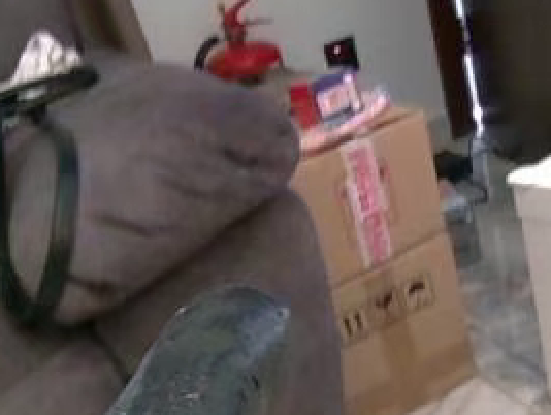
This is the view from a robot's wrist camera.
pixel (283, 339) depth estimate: 3.6 inches.
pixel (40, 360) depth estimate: 29.4 inches.
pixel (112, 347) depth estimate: 30.3 inches.
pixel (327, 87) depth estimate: 41.8 inches.
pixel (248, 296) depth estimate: 3.7 inches.
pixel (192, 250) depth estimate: 29.6 inches.
